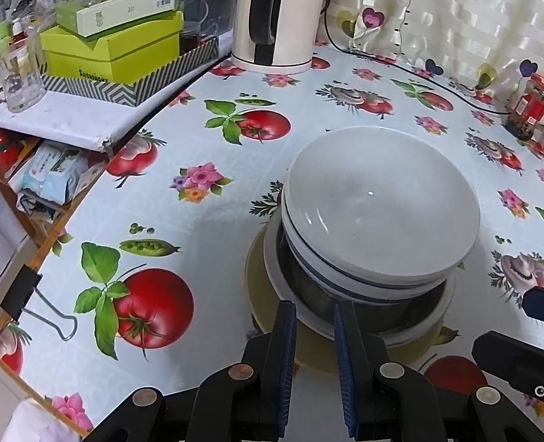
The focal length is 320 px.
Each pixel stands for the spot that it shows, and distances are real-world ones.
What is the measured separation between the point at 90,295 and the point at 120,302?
3.0cm

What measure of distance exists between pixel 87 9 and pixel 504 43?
2.459 feet

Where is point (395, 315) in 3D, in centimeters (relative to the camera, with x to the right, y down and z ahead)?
(7.1, 5.5, 16.6)

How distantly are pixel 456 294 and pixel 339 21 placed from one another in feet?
1.859

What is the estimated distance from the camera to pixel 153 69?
437 mm

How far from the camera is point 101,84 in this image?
38.4cm

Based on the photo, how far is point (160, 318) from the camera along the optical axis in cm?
21.7

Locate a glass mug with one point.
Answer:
(15,80)

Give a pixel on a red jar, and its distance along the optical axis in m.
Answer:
[532,108], 0.407 m

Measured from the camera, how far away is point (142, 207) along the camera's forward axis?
0.283m

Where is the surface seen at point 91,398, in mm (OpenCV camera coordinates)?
(-134, 123, 171)

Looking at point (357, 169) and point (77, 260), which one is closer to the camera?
point (357, 169)

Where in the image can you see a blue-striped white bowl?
(355, 287)

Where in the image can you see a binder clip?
[33, 302]

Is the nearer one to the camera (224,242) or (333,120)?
(224,242)

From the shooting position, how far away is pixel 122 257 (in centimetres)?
24.8

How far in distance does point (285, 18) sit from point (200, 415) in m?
0.492

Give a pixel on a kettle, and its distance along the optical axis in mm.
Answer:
(279, 10), 394 mm

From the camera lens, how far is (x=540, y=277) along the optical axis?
0.255 metres

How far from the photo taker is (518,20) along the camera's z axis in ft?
1.286

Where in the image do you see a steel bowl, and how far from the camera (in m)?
(318, 302), 0.167 m

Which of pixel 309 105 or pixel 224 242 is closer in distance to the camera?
pixel 224 242

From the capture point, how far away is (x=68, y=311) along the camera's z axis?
211mm
